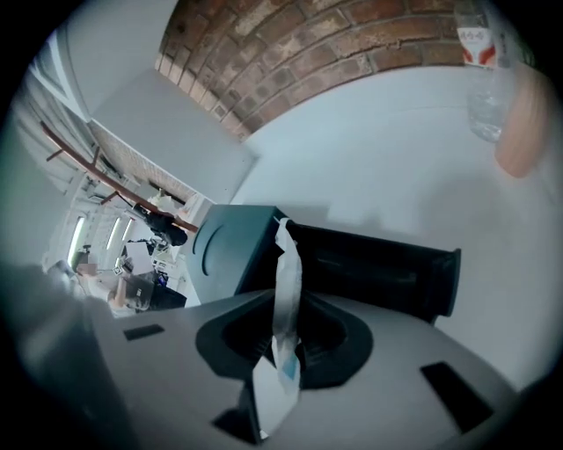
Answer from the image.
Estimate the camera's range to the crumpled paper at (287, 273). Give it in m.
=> I'd estimate 0.098 metres.
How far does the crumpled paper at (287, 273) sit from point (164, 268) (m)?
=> They're about 3.480 metres apart.
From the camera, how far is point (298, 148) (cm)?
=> Around 30.0 centimetres.
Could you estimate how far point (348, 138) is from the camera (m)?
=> Approximately 0.214 metres.
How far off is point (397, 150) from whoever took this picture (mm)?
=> It's about 148 millimetres away.
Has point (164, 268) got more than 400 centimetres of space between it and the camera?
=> no
